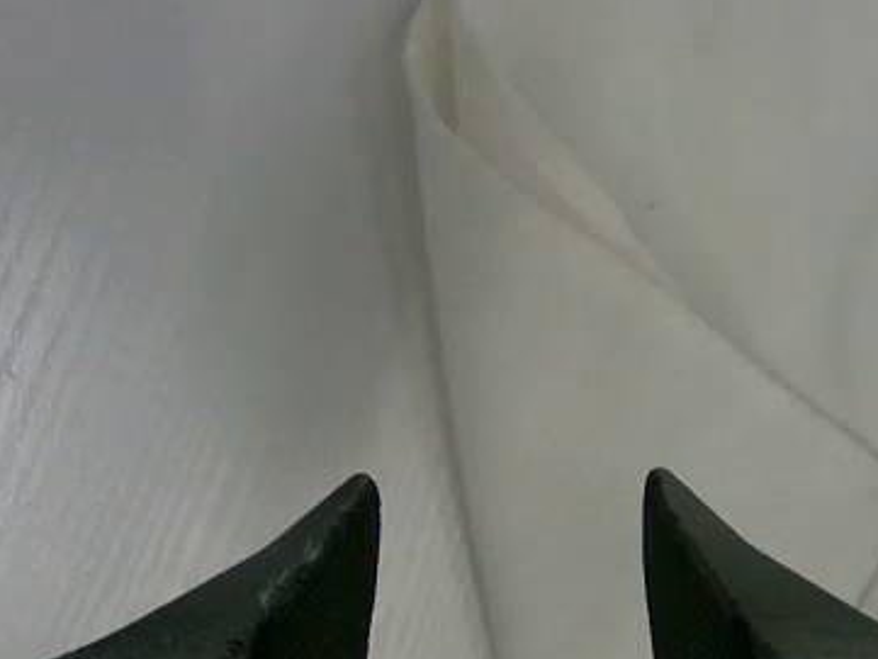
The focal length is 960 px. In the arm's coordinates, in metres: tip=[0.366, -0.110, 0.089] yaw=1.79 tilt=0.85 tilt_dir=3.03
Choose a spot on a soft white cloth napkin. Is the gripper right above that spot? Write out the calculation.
Soft white cloth napkin: at (808, 144)
Going straight down, the gripper lands at: (389, 426)
Gap right in the image ≈ 0.112 m
Gap up in the image ≈ 0.069 m
Image right, in the arm's axes = (cos(yaw), sin(yaw)) = (cos(1.79), sin(1.79)) = (-0.217, 0.976)
Image up, in the arm's axes = (-sin(yaw), cos(yaw)) = (-0.976, -0.217)
Move = gap right × image right + gap up × image up = 0.112 × (-0.217, 0.976) + 0.069 × (-0.976, -0.217) = (-0.092, 0.094) m
Target = tip + move = (0.366, -0.110) + (-0.092, 0.094) = (0.274, -0.016) m
Length of the move = √((-0.092)² + 0.094²) = 0.132 m
Lined up (within 0.02 m)? 0.132 ≥ 0.02, so no
